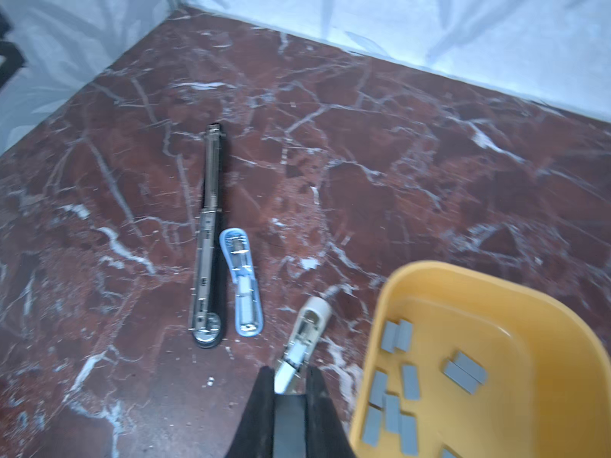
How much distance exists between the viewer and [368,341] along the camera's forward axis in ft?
0.898

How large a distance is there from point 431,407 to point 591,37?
0.476m

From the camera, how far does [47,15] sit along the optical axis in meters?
0.435

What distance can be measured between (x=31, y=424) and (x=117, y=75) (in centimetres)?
53.4

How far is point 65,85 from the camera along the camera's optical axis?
1.619 ft

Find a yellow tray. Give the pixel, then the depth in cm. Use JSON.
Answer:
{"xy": [445, 273], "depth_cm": 24.0}

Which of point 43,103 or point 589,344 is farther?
point 43,103

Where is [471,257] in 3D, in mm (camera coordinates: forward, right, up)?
(310, 187, -31)

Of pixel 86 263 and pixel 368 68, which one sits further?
pixel 368 68

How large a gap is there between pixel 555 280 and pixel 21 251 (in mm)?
659

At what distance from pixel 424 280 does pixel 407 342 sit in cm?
6.1

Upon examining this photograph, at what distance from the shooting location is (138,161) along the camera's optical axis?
1.268 ft

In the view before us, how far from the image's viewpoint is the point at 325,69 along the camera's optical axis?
18.09 inches

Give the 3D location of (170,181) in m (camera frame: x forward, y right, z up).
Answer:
(0.368, -0.200, 0.065)

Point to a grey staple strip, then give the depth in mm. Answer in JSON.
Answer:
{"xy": [288, 420], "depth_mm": 75}

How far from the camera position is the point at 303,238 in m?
0.326

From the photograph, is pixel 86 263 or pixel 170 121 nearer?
pixel 86 263

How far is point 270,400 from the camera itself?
75 millimetres

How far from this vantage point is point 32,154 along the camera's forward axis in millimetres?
402
